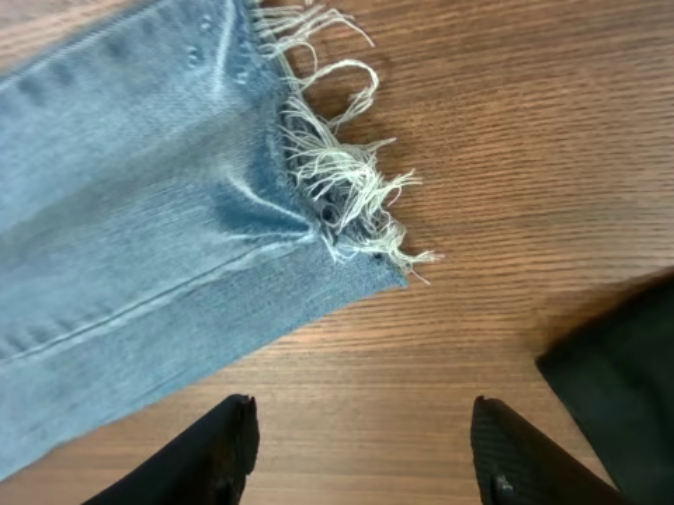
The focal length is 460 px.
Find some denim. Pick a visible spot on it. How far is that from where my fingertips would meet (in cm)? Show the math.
Where the fingertips would meet: at (362, 418), depth ≈ 9.5 cm
Denim: at (125, 260), depth ≈ 19.8 cm
Ahead = object depth − fingertip depth = 19.8 − 9.5 = 10.3 cm
Right of the fingertips ≈ -10.4 cm
Down from the fingertips ≈ -3.1 cm
Total distance = √(ahead² + right² + down²) = √(10.3² + (-10.4)² + (-3.1)²) = 15.0 cm
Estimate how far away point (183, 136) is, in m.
0.169
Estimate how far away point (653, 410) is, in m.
0.179
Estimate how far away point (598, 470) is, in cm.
21.0
